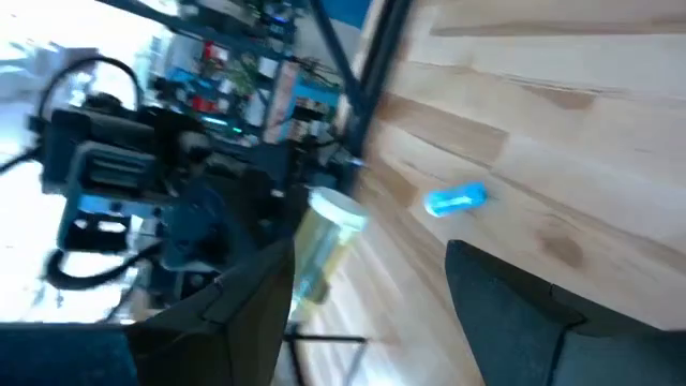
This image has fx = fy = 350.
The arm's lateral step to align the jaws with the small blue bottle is 4.2 inches to the right.
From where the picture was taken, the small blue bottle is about 13.6 inches away.
